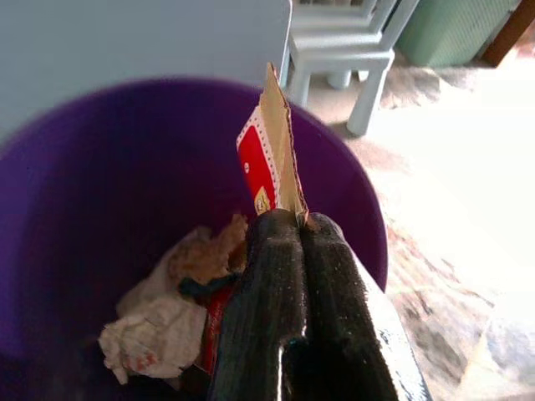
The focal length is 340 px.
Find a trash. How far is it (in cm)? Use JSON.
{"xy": [155, 342], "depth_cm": 36.9}
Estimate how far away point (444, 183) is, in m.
1.080
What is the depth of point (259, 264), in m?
0.066
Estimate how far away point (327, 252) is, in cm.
6.9
